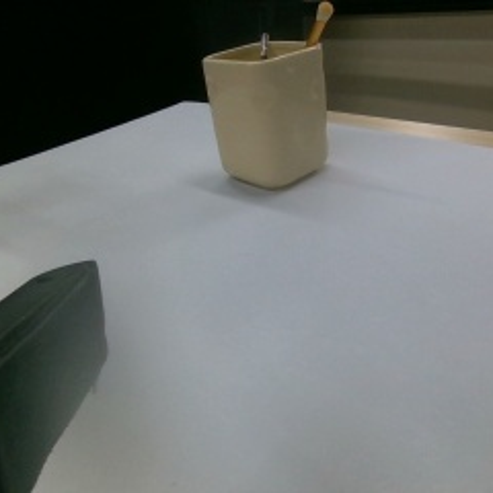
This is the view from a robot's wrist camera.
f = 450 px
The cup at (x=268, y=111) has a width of 3.8 inches.
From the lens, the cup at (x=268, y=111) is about 13.8 inches away.
